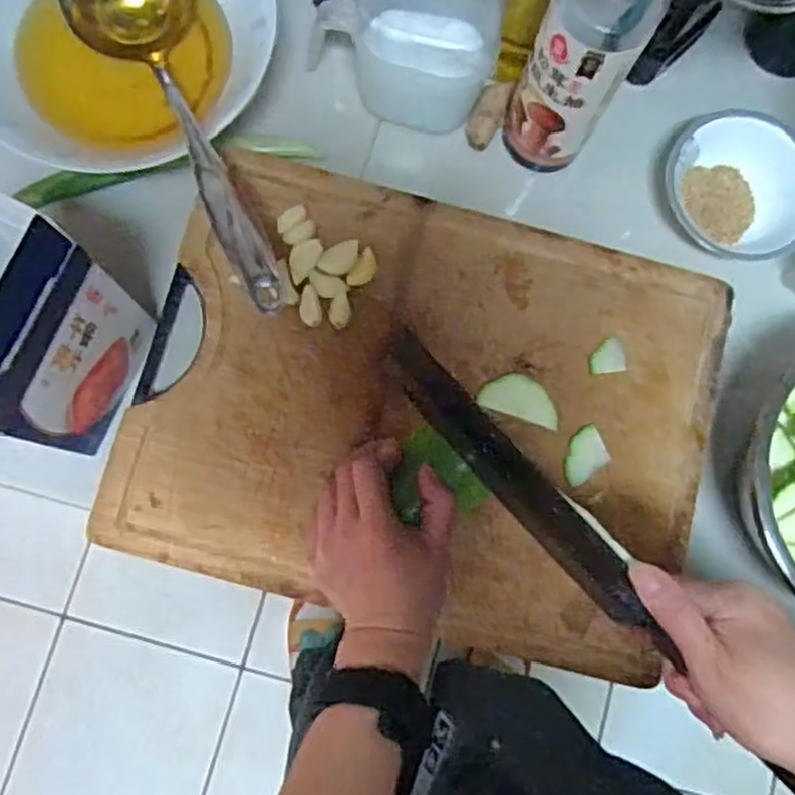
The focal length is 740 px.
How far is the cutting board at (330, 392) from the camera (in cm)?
53.4
